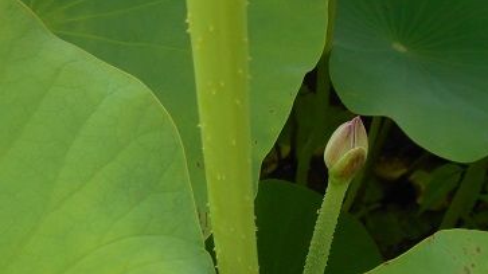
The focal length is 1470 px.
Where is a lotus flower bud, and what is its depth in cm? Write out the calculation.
Location: (346, 151)
Edge pixels: (336, 180), (358, 116)
Span in pixels = √((358 − 336)² + (180 − 116)²) = 68 px
Physical span ≈ 4.2 cm
Distance = focal length × physical span ÷ span in pixels = 1470 × 4.2 ÷ 68 = 90.8 cm
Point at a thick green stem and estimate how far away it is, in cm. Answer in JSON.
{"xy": [317, 262], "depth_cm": 98.3}
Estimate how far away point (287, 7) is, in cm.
117.3
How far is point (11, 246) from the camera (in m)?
0.89
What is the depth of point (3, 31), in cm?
93.8
